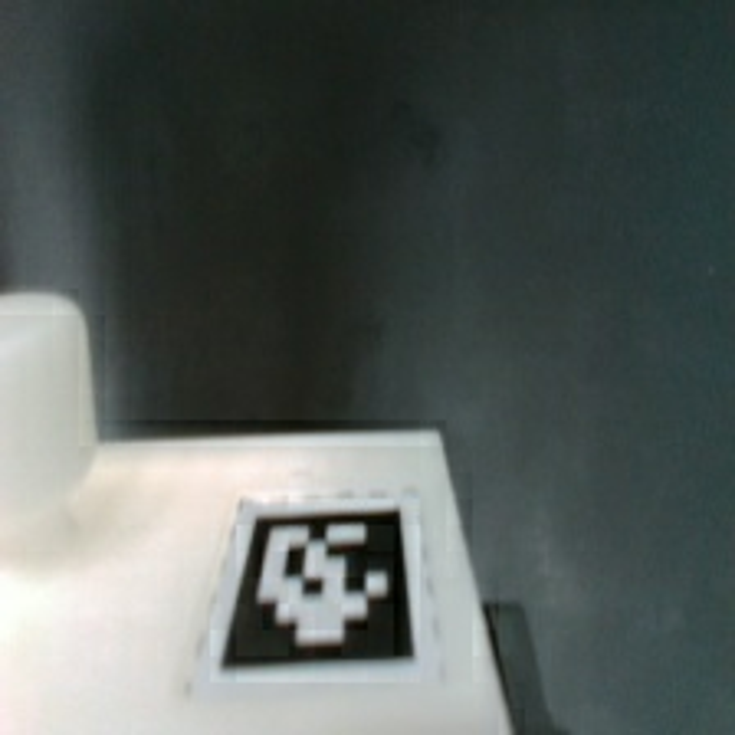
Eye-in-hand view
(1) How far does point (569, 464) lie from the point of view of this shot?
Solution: 14.4 cm
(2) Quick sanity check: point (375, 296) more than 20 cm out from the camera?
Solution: No
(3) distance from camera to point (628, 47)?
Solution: 12.4 cm
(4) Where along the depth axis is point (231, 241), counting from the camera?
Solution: 13.0 cm
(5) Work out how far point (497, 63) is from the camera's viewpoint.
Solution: 12.4 cm
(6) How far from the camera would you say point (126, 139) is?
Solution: 12.5 cm
